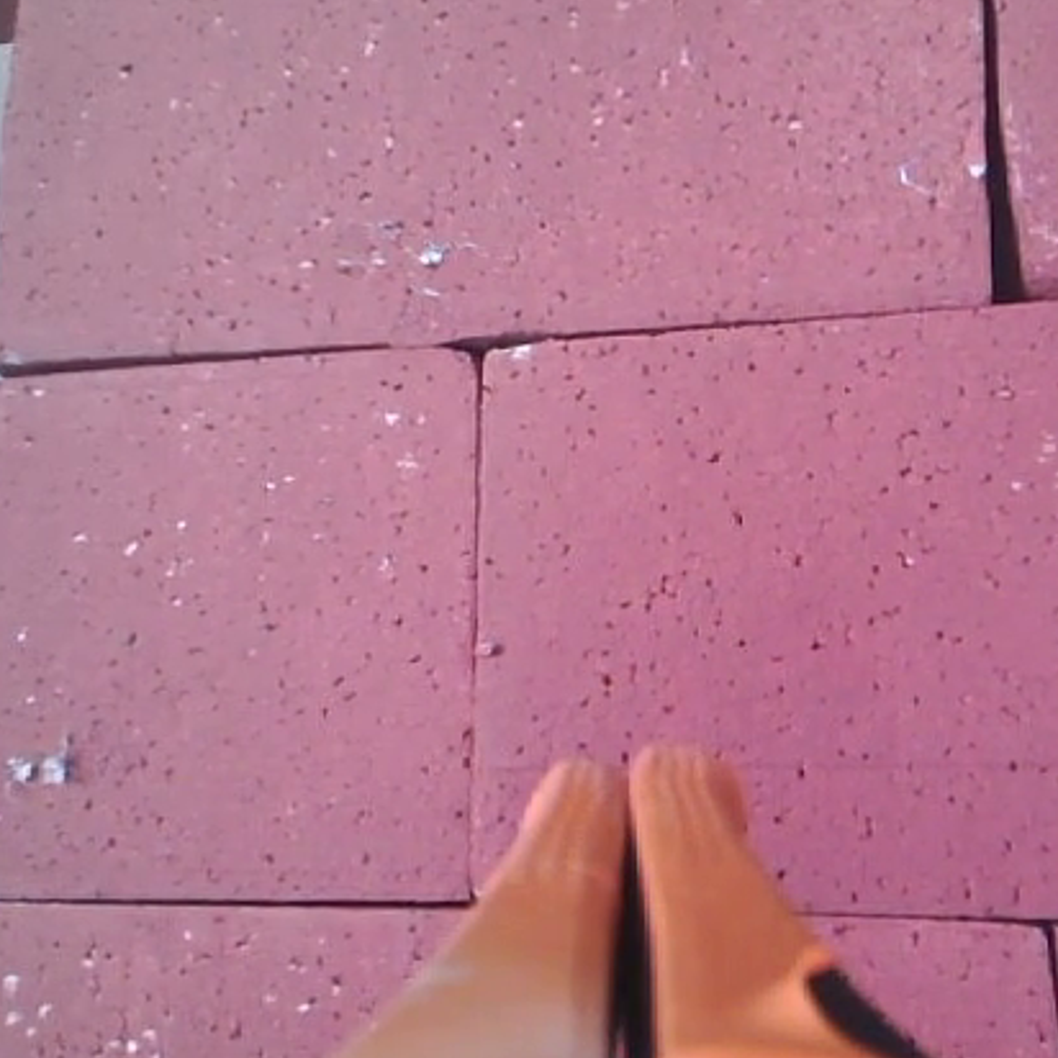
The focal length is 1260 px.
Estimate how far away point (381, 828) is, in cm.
26.5
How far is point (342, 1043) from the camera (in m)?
0.256
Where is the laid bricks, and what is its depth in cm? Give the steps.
Pixel: (722, 545)
Endpoints: (969, 312), (969, 915)
Span in pixels = 915 − 312 = 603 px
True span ≈ 11.9 cm
Distance from the camera = focal length × true span ÷ span in pixels = 1260 × 11.9 ÷ 603 = 24.9 cm
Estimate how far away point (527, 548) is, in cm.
27.0
